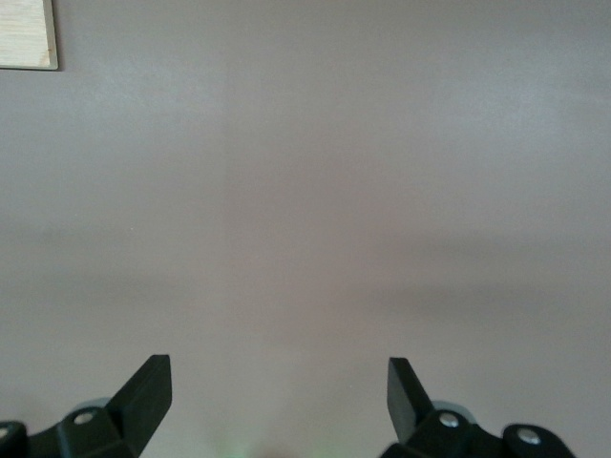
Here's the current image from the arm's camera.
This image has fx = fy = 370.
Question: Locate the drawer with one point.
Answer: no drawer in view

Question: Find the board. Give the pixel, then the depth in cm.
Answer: (27, 33), 49.5 cm

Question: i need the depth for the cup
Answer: not found

